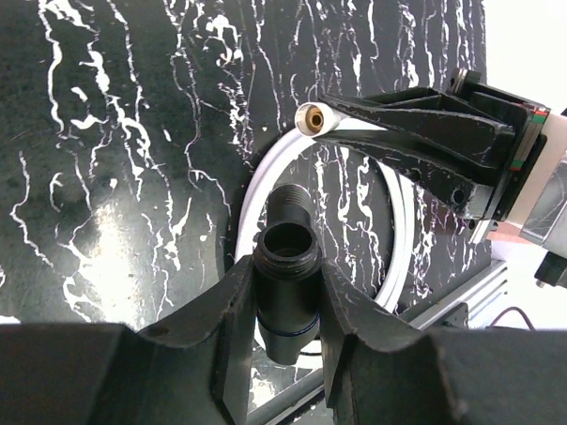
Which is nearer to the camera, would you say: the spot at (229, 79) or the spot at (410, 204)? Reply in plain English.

That's the spot at (229, 79).

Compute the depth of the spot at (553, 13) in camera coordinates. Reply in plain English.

Estimated at 25.6 in.

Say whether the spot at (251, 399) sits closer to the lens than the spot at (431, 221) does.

Yes.

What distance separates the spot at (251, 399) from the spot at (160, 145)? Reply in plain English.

About 10.7 in apart.

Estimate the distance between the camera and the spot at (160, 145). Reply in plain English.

I'd estimate 12.1 in.

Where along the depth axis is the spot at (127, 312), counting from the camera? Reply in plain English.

11.8 in from the camera.

